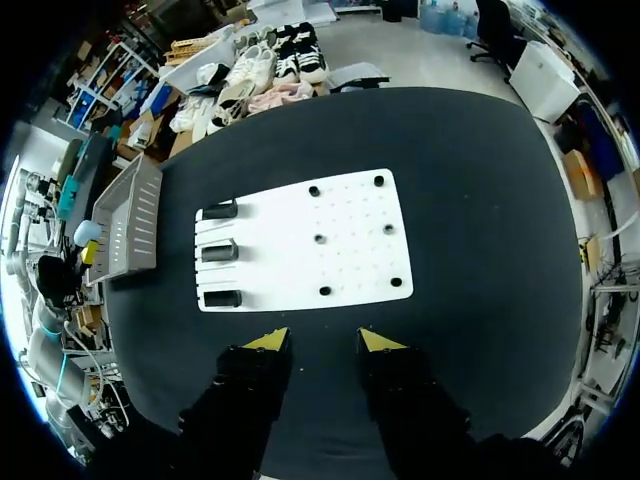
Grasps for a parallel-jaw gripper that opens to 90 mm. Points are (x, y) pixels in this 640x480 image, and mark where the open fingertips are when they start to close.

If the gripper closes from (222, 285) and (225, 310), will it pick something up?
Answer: Yes

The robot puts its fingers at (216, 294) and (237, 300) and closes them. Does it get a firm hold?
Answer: No

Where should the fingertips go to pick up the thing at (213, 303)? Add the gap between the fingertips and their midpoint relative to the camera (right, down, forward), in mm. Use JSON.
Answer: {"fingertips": [[225, 282], [228, 313]], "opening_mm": 42, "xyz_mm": [-132, 63, 259]}

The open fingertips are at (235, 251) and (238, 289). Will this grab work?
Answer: No

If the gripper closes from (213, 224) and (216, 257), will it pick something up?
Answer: No

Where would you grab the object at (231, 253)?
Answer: [[223, 239], [226, 269]]

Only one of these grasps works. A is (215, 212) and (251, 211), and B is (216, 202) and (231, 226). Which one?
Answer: B

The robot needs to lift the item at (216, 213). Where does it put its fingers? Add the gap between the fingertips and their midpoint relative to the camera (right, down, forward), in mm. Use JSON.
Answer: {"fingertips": [[225, 200], [225, 227]], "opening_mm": 41, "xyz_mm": [-142, -54, 275]}

